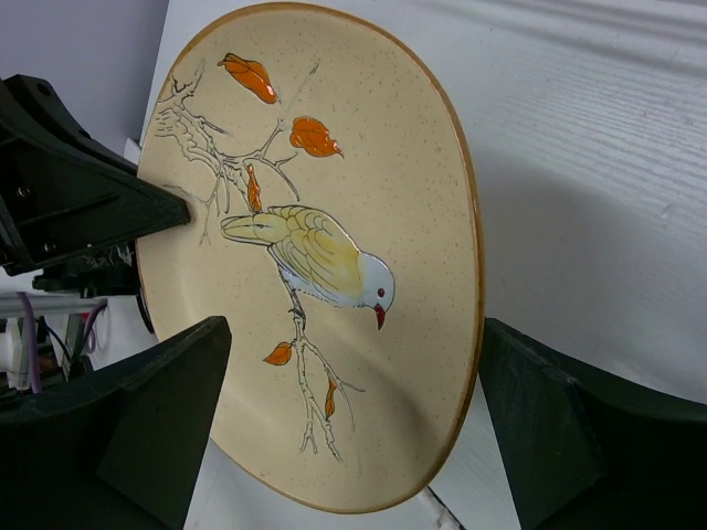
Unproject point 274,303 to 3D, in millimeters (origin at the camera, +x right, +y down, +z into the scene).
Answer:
(-34, 18, 196)

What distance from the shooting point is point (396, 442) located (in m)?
0.15

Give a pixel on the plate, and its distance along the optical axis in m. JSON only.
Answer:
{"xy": [320, 222], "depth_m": 0.169}

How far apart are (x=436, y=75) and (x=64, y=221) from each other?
23.6 cm

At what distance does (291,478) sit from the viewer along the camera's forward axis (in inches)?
7.23

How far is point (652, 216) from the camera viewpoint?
199 mm

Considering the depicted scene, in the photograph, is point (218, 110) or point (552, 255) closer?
point (218, 110)

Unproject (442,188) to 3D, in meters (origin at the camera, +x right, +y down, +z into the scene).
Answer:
(0.026, -0.021, 0.124)

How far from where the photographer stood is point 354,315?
164 millimetres

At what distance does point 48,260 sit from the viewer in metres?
0.22

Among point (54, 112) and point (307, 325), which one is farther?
point (54, 112)

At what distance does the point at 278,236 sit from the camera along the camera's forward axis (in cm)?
18.7

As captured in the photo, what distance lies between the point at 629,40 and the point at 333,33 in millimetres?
158

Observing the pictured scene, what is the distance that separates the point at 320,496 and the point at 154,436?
0.329 ft

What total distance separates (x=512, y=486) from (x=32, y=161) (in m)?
0.25

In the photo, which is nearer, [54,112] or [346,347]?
[346,347]

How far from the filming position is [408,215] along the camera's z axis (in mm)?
137

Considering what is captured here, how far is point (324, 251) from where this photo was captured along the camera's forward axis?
0.17 metres
